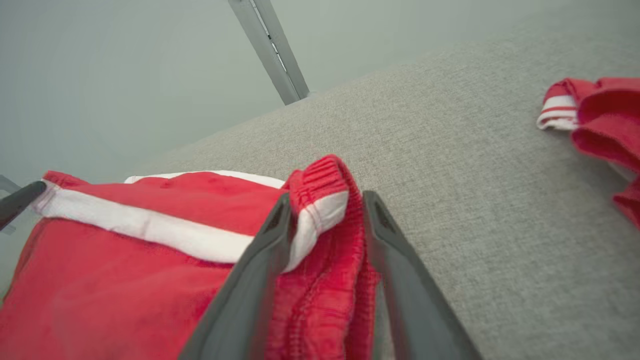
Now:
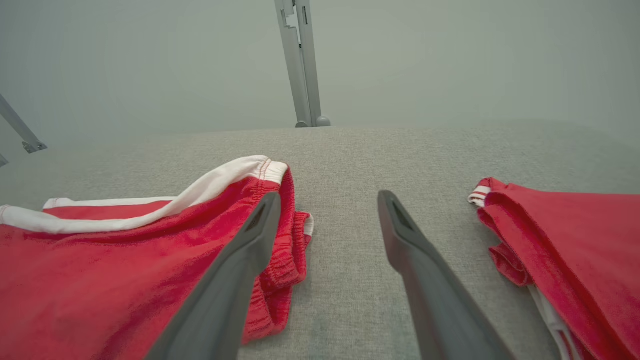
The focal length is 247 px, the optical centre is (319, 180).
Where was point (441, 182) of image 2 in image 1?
[483, 113]
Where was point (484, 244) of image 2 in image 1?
[596, 191]
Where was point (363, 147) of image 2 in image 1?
[356, 102]
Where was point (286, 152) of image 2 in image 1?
[261, 140]
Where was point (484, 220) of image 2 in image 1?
[590, 147]
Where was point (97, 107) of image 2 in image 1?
[85, 156]
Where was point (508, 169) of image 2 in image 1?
[578, 64]
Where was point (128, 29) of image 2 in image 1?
[79, 65]
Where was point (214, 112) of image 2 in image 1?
[196, 124]
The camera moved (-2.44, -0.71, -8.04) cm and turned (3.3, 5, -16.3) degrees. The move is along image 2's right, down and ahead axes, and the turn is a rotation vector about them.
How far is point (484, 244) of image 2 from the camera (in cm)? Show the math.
Match in image 1: (596, 191)
Lens distortion: too large to triangulate
Depth ≈ 18.9 cm
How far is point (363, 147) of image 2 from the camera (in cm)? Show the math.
Match in image 1: (356, 102)
Lens distortion: small
With the camera's turn undone = (356, 102) rotated by (-3.3, -5, 16.3) degrees = (352, 128)
Disparity in y = 128 - 147 = -19 px
Pixels from centre = 128 - 180 = -52 px
Depth = (focal length × move down - pixels from centre × move ahead) / disparity = (247 × (-0.71) - (-52) × (-8.04)) / (-19) = (-175.37 - 418.08) / (-19) = -593.45 / (-19) = 31.2 cm
